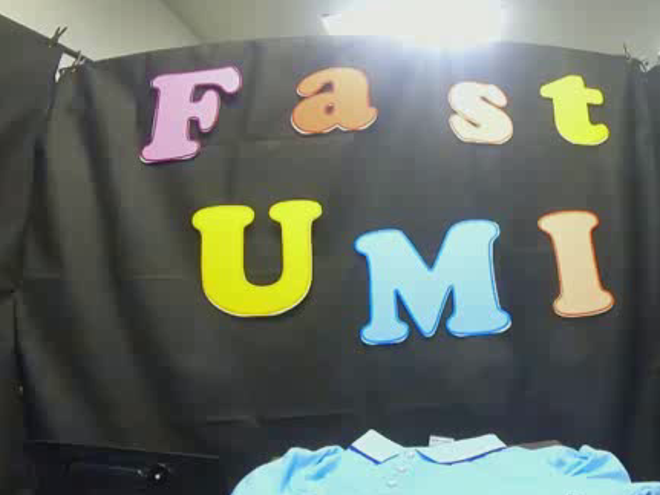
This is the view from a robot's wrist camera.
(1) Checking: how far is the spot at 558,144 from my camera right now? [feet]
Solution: 4.1 feet
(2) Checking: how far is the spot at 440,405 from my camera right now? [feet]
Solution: 3.7 feet
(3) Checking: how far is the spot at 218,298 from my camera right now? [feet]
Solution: 4.1 feet
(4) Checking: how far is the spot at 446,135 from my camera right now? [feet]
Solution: 4.3 feet
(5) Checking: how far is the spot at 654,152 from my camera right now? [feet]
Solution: 3.8 feet
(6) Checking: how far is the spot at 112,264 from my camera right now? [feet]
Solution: 4.1 feet
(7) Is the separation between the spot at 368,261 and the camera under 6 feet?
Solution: yes
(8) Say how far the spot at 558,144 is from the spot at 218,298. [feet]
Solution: 3.3 feet
